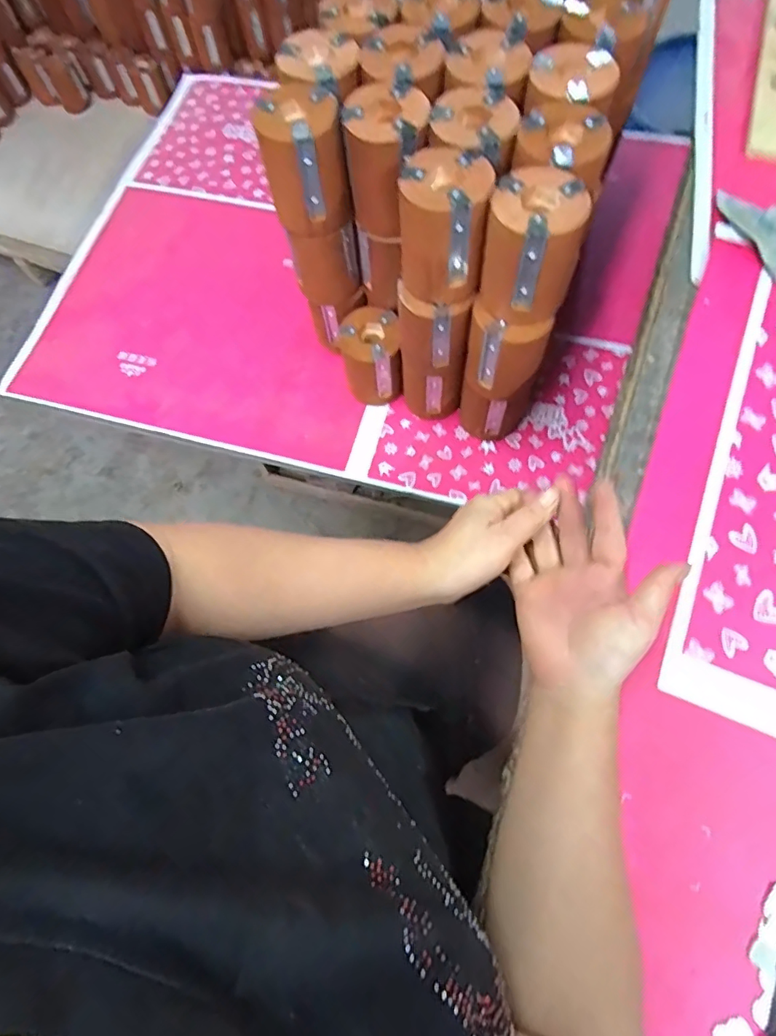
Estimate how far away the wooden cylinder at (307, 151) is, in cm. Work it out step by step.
Endpoints: (291, 83), (310, 236)
Actual span: about 14.8 cm
Apparent span = sqrt((310 - 291)^2 + (236 - 83)^2) = 154 px
Focal length: about 530 px
Distance from the camera = focal length * actual span / apparent span = 530 * 14.8 / 154 = 50.9 cm
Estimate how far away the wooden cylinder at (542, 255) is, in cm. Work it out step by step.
Endpoints: (545, 166), (519, 325)
Actual span: about 14.4 cm
Apparent span = sqrt((545 - 519)^2 + (325 - 166)^2) = 161 px
Distance from the camera = focal length * actual span / apparent span = 530 * 14.4 / 161 = 47.4 cm
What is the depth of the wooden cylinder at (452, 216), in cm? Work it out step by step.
Endpoints: (450, 147), (423, 302)
Actual span: about 14.4 cm
Apparent span = sqrt((450 - 423)^2 + (302 - 147)^2) = 157 px
Distance from the camera = focal length * actual span / apparent span = 530 * 14.4 / 157 = 48.6 cm
